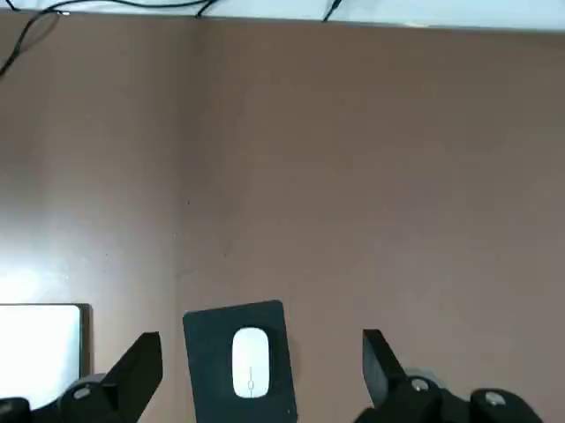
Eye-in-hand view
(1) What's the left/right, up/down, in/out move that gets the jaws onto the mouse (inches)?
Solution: left: 1.6 inches, down: 8.3 inches and forward: 13.3 inches
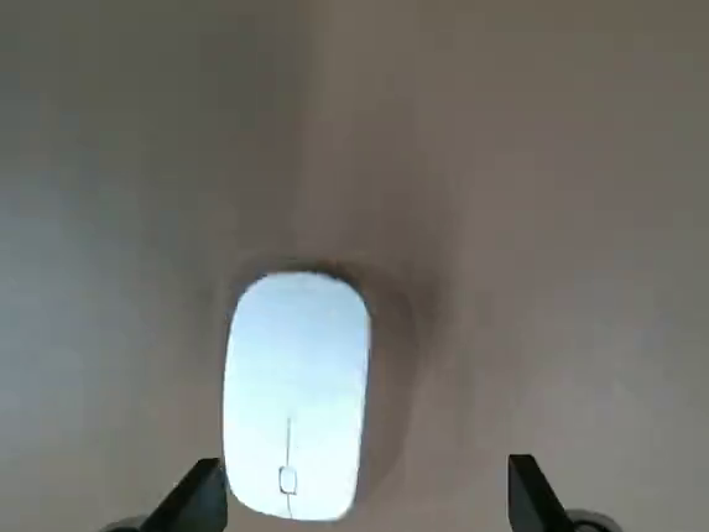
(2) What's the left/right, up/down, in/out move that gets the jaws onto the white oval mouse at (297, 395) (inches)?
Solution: left: 1.2 inches, up: 0.5 inches and forward: 1.0 inches
